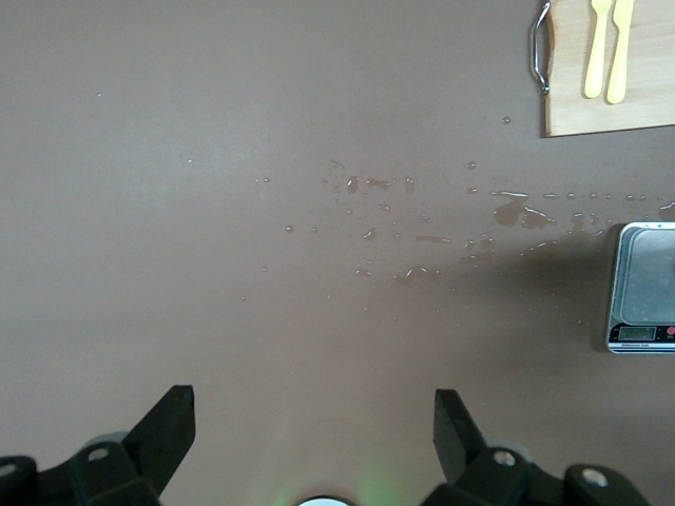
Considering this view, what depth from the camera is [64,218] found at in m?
0.623

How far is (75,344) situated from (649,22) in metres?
0.965

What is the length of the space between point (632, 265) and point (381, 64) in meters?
0.457

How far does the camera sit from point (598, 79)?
551mm

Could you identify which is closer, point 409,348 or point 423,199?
point 423,199

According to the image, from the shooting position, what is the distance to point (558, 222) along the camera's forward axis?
60.9 cm

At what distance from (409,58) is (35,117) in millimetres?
548

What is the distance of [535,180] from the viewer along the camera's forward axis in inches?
23.52

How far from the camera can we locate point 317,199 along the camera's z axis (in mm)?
609

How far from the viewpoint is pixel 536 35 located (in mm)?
554

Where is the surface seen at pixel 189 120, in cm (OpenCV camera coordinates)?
(-22.0, -19.8, 58.9)

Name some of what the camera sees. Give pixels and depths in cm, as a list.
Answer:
- scale [644, 290]: 58.7 cm

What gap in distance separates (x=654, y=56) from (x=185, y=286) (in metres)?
0.743

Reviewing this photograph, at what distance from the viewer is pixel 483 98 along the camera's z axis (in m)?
0.575

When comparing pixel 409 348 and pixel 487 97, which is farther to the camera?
pixel 409 348

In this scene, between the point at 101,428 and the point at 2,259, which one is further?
the point at 101,428

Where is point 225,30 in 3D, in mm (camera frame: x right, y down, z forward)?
(-161, -316, 564)

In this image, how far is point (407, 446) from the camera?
692mm
